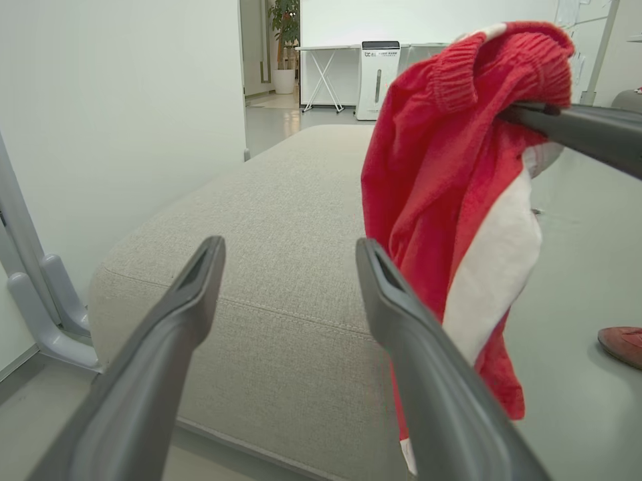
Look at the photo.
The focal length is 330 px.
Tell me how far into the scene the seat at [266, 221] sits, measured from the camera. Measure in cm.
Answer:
Close to 46.8 cm.
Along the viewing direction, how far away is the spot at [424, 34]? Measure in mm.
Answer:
Looks like 2959 mm.
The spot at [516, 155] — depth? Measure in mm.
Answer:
Somewhere near 171 mm.
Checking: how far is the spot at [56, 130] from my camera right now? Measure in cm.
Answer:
Looks like 54.9 cm.
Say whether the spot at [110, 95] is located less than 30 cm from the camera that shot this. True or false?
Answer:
False
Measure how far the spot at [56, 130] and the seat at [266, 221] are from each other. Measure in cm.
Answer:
Best guess: 47.1 cm.
